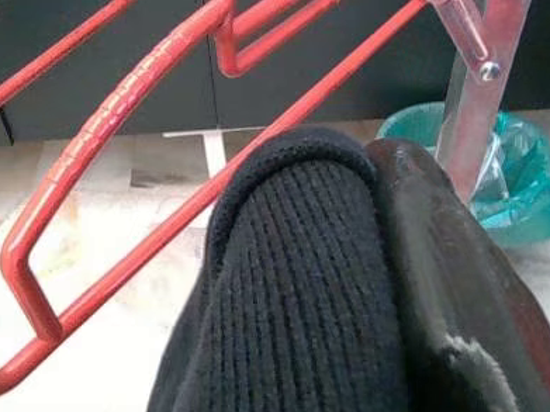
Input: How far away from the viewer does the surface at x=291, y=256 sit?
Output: 6.3 cm
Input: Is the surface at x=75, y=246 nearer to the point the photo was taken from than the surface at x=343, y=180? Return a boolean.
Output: false
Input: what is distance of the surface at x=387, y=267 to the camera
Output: 6.7 cm
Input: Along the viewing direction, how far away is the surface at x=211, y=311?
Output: 6.6 cm
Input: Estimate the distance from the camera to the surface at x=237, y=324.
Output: 6.1 cm
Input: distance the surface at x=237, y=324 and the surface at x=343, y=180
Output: 2.4 cm
